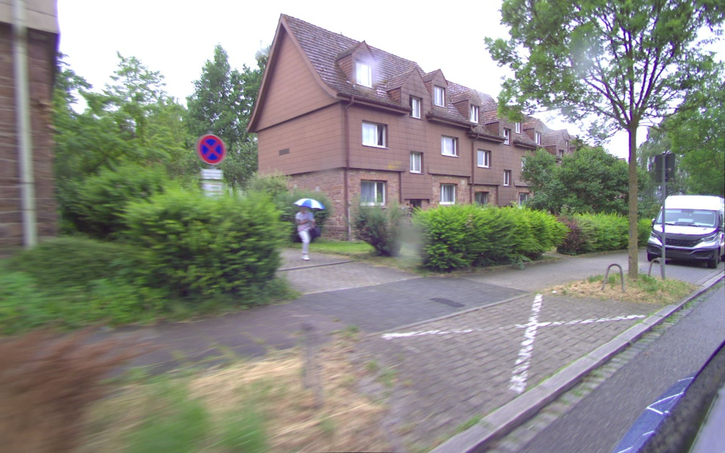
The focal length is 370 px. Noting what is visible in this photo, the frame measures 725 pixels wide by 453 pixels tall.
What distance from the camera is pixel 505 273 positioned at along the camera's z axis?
31.6 feet

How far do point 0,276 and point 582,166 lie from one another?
22.6 meters

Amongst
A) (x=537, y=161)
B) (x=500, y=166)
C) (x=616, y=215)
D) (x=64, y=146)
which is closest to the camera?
(x=64, y=146)

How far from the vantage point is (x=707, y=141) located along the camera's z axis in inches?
803

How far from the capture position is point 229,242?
5.66m

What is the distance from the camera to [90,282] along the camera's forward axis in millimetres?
5089

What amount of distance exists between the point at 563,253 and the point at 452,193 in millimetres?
8653

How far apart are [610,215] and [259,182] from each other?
53.9 ft

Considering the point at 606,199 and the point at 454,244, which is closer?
the point at 454,244

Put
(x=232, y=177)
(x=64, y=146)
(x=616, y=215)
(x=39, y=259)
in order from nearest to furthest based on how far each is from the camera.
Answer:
(x=39, y=259), (x=64, y=146), (x=616, y=215), (x=232, y=177)

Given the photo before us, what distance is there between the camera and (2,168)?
18.4ft

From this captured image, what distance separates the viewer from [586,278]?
336 inches

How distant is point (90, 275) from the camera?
17.3ft

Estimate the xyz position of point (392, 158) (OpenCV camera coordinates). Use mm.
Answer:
(1676, -2974, 18286)

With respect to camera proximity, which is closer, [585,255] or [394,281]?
[394,281]

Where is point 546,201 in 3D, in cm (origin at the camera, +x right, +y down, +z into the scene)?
(1064, -113, 2107)

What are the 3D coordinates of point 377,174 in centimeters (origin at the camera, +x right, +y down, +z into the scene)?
(92, -217, 1784)

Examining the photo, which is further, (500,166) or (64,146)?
(500,166)

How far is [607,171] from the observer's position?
19.3 meters

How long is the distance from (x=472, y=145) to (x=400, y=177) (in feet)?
21.9

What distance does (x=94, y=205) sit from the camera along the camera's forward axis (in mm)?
6504

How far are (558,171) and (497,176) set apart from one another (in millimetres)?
4768

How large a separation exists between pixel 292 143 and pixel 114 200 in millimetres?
13159
